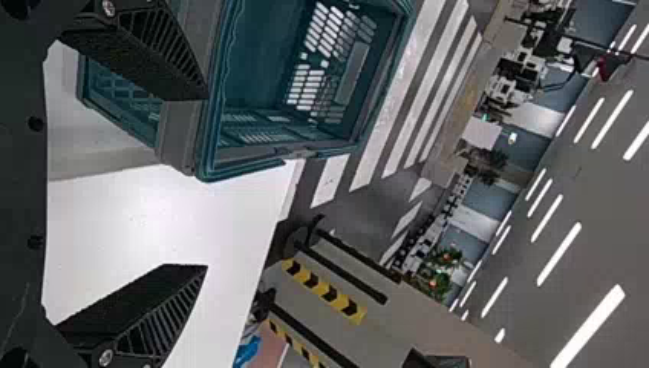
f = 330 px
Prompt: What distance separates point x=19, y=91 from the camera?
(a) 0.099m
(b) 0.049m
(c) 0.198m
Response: a

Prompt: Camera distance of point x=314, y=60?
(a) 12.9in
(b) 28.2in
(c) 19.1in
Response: c

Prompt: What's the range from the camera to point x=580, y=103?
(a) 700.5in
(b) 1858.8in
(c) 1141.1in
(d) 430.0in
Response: d

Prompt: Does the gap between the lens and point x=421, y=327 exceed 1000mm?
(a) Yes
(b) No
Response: a

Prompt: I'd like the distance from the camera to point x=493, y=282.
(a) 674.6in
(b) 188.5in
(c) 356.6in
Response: c

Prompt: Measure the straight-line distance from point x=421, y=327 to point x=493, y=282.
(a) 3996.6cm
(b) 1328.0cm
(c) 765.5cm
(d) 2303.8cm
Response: c

